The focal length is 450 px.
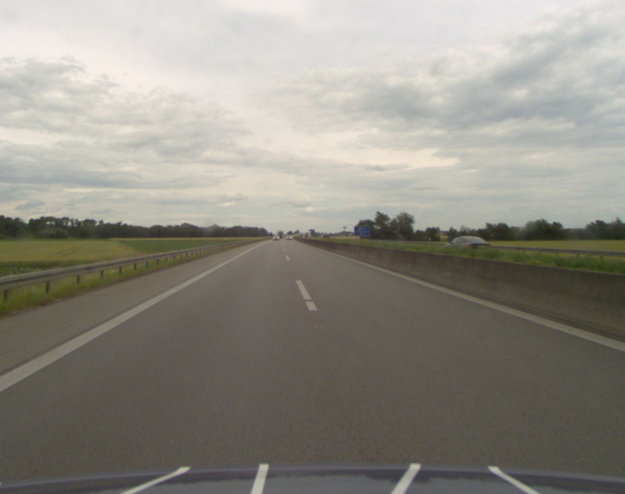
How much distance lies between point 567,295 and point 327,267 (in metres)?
13.9

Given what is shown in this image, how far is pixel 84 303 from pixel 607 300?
11085 millimetres

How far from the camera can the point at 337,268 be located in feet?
68.6

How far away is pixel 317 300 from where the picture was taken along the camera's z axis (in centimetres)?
1111

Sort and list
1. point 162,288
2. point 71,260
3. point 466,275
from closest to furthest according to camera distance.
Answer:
point 466,275 < point 162,288 < point 71,260

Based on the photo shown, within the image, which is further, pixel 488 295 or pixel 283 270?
pixel 283 270

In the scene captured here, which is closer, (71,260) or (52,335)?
(52,335)

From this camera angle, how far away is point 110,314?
31.0 ft

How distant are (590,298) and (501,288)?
2727 mm

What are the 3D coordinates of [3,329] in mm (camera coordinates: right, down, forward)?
(-6009, 1597, 8067)

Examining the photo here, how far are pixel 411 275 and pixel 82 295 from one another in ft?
35.3

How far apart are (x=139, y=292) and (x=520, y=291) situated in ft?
33.3

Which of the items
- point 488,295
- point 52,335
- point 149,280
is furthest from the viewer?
point 149,280

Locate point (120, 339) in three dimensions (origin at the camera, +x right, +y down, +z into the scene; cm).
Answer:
(-323, 155, 717)

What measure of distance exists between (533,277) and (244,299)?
20.9 ft

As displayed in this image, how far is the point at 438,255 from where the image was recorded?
1604 centimetres

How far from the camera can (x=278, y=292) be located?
12.9 meters

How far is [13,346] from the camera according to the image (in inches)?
263

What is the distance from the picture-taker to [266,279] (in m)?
16.5

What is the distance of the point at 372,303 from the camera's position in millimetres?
10687

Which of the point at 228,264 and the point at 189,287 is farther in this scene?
the point at 228,264

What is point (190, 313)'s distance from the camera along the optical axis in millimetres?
9490

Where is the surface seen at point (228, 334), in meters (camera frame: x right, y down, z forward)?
(-1.46, 1.48, 7.49)
